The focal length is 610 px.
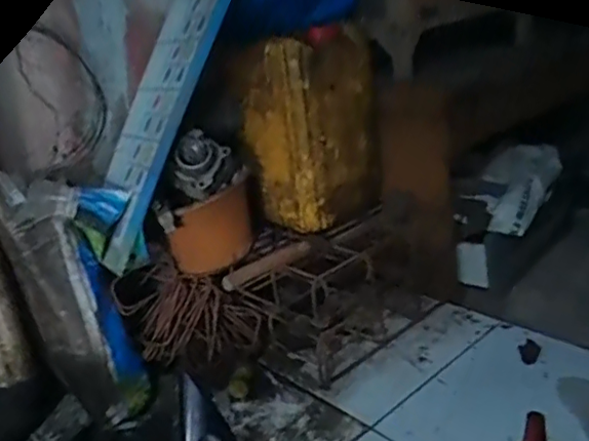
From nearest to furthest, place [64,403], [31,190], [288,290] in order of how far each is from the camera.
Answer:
[31,190] → [64,403] → [288,290]

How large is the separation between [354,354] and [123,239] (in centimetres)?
48.7

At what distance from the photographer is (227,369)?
1134 millimetres

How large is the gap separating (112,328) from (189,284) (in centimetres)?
15.9

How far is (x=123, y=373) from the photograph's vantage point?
1.040 m

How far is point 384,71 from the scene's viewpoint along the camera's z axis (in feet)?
3.990

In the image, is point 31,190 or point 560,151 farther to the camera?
point 560,151

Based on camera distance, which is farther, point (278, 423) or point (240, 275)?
point (240, 275)

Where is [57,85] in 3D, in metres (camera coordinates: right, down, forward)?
(-0.398, -0.227, 1.031)

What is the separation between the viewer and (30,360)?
104.2cm

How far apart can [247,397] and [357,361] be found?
0.215m

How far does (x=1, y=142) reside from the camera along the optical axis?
1003 mm

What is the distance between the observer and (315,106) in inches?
43.00

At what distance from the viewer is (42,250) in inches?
36.60

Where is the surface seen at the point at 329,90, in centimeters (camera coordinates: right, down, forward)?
(6.3, -23.1, 108.9)

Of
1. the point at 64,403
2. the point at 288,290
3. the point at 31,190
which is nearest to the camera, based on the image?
the point at 31,190

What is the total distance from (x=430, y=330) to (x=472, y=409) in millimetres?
243

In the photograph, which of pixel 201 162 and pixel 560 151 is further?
pixel 560 151

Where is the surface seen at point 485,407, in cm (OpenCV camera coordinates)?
(31.1, 30.4, 99.3)

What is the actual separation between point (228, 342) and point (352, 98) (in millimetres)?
512

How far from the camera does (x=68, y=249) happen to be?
0.949m

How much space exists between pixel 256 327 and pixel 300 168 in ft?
1.020

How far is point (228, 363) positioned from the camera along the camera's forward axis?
46.09 inches
